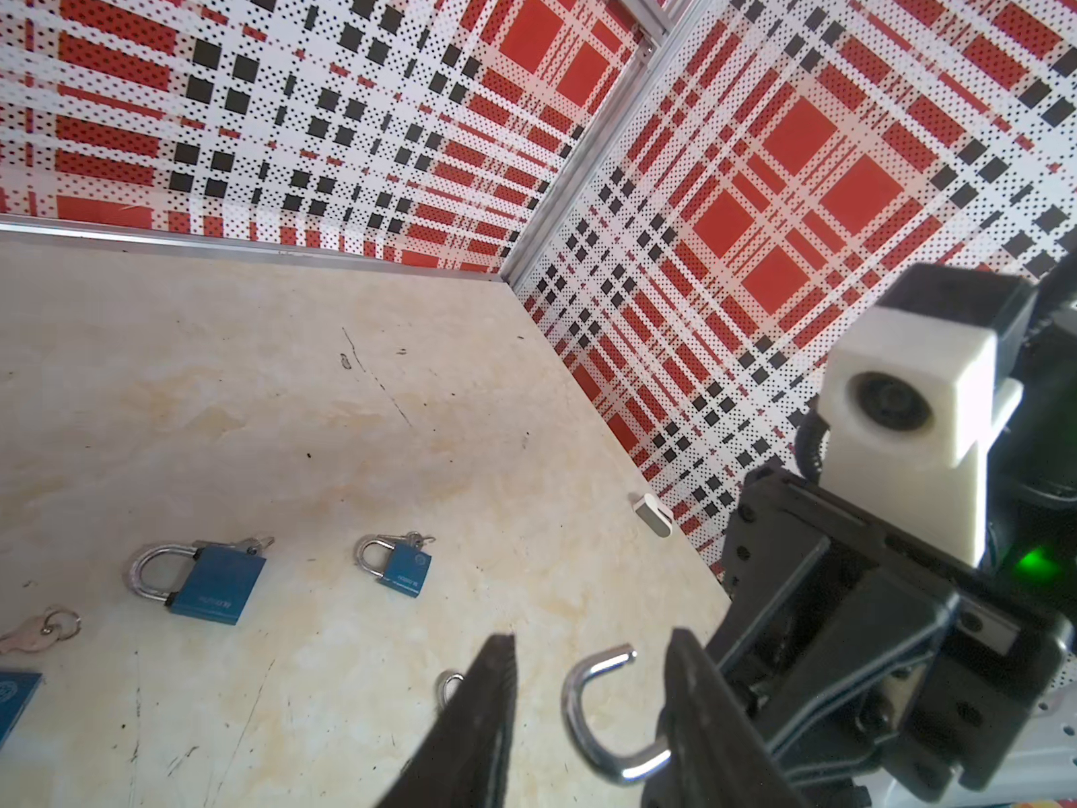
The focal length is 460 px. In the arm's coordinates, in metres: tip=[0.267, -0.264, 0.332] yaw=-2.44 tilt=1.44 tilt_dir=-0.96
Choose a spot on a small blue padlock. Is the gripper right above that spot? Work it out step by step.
Small blue padlock: pixel (402, 576)
Going straight down, the gripper lands: below the picture
Offset right in the picture: about 0.010 m
Offset up in the picture: about 0.192 m
Picture right, in the arm's axes = (cos(yaw), sin(yaw)) = (cos(-2.44), sin(-2.44)) = (-0.764, -0.645)
Picture up, in the arm's axes = (-sin(yaw), cos(yaw)) = (0.645, -0.764)
Move = offset right * picture right + offset up * picture up = 0.010 * (-0.764, -0.645) + 0.192 * (0.645, -0.764) = (0.116, -0.153) m
Target = tip + move = (0.267, -0.264) + (0.116, -0.153) = (0.383, -0.417) m
Length of the move = sqrt(0.116^2 + (-0.153)^2) = 0.192 m
Lined up (within 0.02 m)? 0.192 >= 0.02, so no
